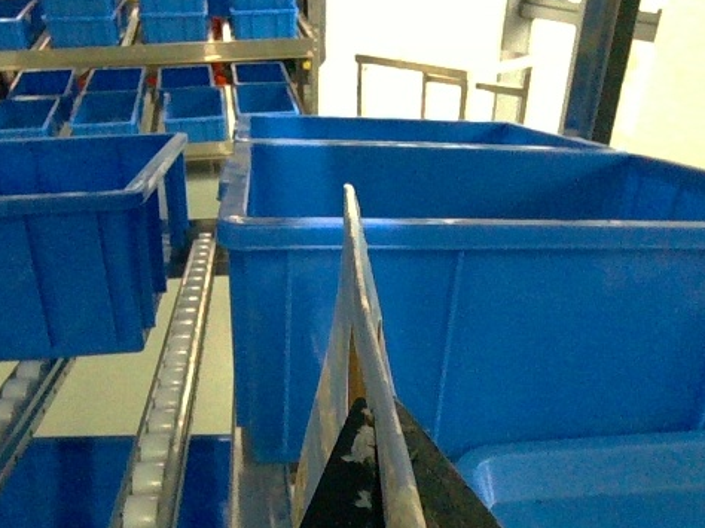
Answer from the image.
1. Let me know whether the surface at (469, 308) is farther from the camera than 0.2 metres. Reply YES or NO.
YES
